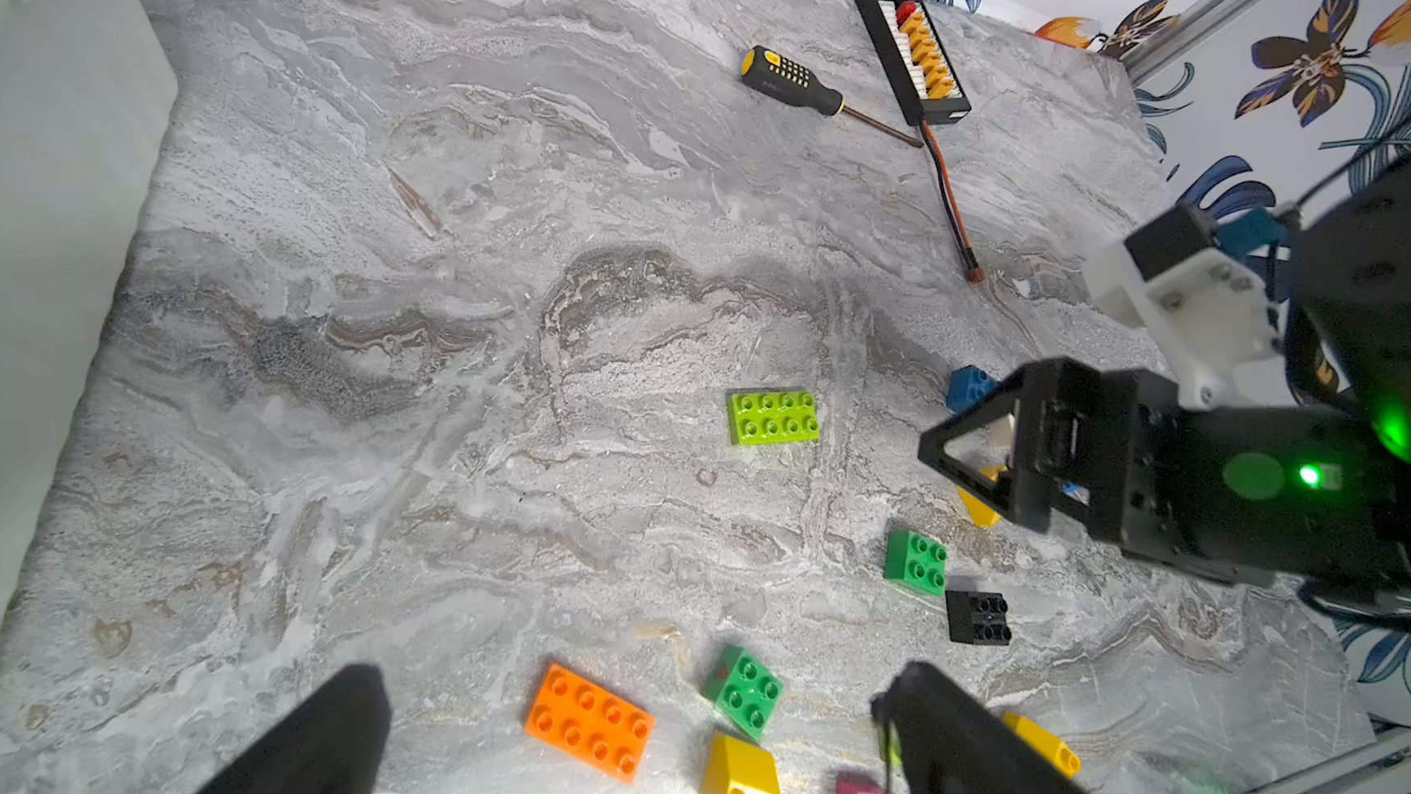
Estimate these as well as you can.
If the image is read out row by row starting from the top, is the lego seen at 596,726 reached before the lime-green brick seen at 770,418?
no

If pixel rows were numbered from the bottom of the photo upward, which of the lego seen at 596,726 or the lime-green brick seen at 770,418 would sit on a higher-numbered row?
the lime-green brick

